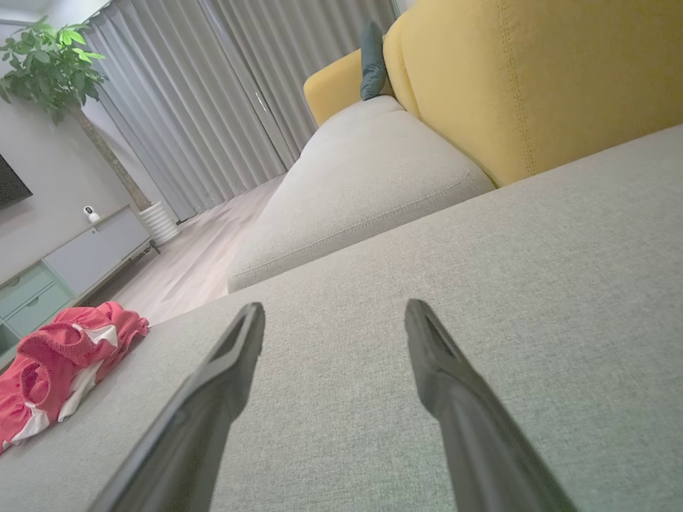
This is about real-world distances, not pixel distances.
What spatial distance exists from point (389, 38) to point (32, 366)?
1.926 m

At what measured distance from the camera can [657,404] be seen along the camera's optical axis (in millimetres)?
155

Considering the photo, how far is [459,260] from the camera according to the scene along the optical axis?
30.9 cm

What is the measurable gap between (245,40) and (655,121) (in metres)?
3.736

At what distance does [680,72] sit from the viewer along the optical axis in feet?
1.498

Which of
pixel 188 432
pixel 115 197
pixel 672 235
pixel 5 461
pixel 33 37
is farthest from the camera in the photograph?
pixel 115 197

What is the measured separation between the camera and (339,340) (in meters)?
0.285

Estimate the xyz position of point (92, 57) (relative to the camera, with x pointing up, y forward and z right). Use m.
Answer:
(1.703, 2.979, -2.124)

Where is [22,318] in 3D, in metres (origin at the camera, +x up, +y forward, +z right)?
(-0.360, 1.900, -1.853)

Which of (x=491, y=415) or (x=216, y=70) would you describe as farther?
(x=216, y=70)

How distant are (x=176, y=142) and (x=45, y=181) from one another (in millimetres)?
1434

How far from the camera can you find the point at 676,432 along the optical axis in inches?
5.63

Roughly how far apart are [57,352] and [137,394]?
144 millimetres

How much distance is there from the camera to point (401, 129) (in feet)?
3.575

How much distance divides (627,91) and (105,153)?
391.0 centimetres

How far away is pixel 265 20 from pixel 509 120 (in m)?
3.581

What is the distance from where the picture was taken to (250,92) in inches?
142.48

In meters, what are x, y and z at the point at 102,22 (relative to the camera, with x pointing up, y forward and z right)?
(2.261, 3.376, -2.309)

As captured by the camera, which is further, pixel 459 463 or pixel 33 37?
pixel 33 37

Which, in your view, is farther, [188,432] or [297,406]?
[297,406]

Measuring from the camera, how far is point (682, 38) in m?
0.440

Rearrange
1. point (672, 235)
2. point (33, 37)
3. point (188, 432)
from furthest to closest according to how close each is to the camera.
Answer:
point (33, 37)
point (672, 235)
point (188, 432)

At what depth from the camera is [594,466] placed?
5.75 inches
